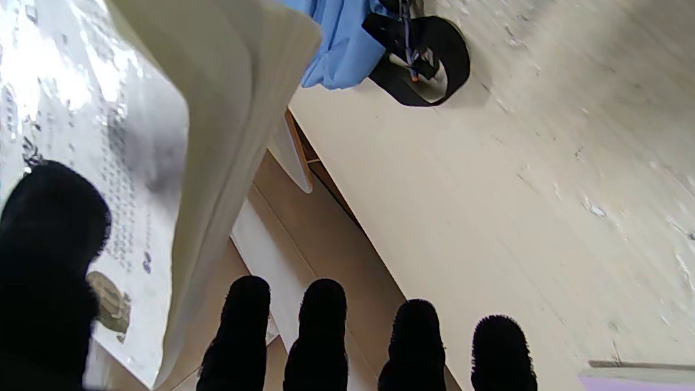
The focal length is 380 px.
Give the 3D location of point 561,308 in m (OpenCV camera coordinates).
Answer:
(0.159, 0.084, 0.292)

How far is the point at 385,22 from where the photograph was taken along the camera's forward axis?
299 millimetres

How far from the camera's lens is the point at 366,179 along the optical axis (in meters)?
0.527

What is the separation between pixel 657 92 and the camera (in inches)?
7.44

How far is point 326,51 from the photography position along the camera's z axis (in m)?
0.376

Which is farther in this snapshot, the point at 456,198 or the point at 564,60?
the point at 456,198

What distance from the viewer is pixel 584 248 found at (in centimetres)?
25.6

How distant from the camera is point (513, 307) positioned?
34.3 cm

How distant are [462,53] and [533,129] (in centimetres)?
7.1

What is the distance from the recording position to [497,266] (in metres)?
0.344

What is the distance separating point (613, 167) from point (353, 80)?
21.2 centimetres

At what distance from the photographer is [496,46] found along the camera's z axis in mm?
261

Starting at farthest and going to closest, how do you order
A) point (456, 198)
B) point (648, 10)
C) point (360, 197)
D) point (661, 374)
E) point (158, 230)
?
point (360, 197) > point (456, 198) > point (661, 374) > point (648, 10) > point (158, 230)

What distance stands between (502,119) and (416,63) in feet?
0.259

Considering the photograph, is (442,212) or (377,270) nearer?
(442,212)

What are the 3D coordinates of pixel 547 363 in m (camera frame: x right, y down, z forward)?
(0.167, 0.141, 0.329)

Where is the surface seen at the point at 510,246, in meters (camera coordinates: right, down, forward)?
(0.132, 0.042, 0.318)

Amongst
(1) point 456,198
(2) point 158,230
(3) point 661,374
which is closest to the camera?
(2) point 158,230

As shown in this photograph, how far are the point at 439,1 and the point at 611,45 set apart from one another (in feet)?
0.428

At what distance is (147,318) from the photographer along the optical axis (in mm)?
135

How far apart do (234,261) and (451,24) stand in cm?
41.7

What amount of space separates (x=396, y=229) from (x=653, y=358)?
28.9 cm
